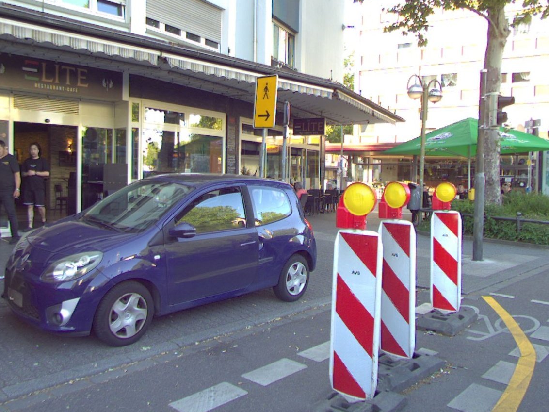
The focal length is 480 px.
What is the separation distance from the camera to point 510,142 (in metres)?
14.4

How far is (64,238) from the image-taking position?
4241 mm

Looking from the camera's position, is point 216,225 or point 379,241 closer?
point 216,225

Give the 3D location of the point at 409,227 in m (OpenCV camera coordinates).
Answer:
(1.03, 0.16, 3.88)

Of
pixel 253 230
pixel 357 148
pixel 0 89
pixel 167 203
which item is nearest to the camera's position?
pixel 167 203

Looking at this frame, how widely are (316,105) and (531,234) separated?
780 cm

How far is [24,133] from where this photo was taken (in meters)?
17.6

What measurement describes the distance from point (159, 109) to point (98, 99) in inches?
62.9

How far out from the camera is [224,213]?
18.4 ft

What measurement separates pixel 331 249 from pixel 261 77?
3407 mm

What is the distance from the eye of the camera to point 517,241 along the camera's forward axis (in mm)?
11281

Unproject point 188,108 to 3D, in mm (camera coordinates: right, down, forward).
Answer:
(-2225, -2389, 12064)

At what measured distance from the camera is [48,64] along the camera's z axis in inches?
356

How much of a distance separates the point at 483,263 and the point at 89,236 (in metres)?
6.90

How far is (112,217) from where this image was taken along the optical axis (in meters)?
4.72

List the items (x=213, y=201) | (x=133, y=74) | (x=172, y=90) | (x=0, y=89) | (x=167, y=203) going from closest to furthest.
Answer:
(x=167, y=203) < (x=213, y=201) < (x=0, y=89) < (x=133, y=74) < (x=172, y=90)

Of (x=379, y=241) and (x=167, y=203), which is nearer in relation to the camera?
(x=167, y=203)

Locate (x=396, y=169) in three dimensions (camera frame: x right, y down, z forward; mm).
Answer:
(10526, -3108, 43403)

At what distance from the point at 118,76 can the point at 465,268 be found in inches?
304

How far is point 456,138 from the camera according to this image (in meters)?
14.8

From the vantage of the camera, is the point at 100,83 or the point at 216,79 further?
the point at 216,79

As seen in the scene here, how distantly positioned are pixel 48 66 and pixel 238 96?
6.00 m

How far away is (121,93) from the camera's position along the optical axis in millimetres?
10280
